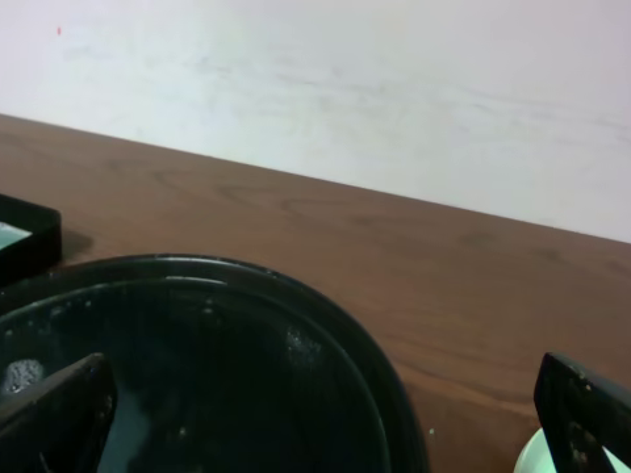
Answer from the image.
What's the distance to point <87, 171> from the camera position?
59.7cm.
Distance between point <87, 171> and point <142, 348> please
38.1cm.
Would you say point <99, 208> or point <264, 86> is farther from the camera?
Point <264, 86>.
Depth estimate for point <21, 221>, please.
43.1cm.
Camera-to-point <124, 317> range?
34.4cm.
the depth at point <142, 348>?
31.8cm.
